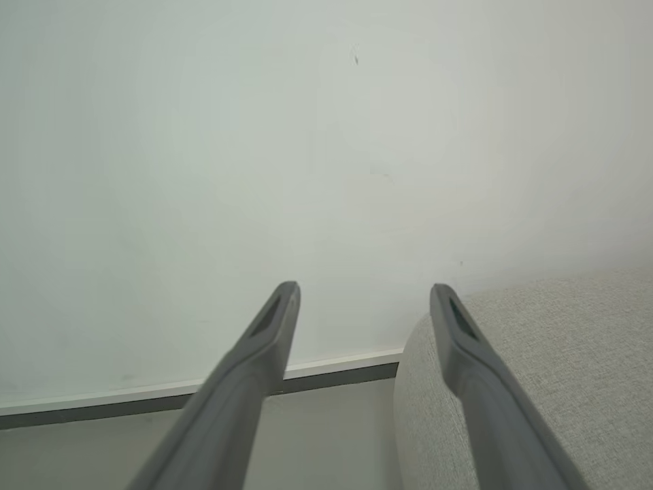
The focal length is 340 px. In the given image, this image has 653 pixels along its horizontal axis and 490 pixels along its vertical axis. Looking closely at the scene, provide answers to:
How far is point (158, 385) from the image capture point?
2.290ft

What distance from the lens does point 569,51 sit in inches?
17.61

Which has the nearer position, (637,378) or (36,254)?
(637,378)

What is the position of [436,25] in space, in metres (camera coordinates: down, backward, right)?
(-0.294, -0.449, 0.147)

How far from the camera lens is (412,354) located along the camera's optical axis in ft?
1.098

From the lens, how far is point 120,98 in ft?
1.640

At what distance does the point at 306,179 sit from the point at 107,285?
39.1cm

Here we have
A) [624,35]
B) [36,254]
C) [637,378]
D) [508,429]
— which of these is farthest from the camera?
[36,254]

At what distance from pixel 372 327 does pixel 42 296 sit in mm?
586

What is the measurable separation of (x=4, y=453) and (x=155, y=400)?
0.299 metres

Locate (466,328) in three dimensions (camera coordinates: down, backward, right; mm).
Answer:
(22, -85, 37)

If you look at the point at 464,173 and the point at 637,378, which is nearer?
the point at 637,378

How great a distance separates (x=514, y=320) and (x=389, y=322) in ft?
1.212

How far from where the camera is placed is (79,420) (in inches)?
28.46

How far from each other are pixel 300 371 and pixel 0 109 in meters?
0.616

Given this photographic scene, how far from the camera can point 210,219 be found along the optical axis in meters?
0.564

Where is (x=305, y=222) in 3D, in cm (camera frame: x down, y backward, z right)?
(-3.7, -56.2, -3.4)

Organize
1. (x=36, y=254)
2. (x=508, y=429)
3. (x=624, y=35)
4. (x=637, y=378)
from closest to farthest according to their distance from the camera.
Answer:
(x=508, y=429)
(x=637, y=378)
(x=624, y=35)
(x=36, y=254)

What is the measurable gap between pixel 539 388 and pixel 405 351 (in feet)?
0.533

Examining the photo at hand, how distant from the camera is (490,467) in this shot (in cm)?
5.8

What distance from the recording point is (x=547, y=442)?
5.3 cm

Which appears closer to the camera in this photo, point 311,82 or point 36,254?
point 311,82

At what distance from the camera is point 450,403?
0.246 metres
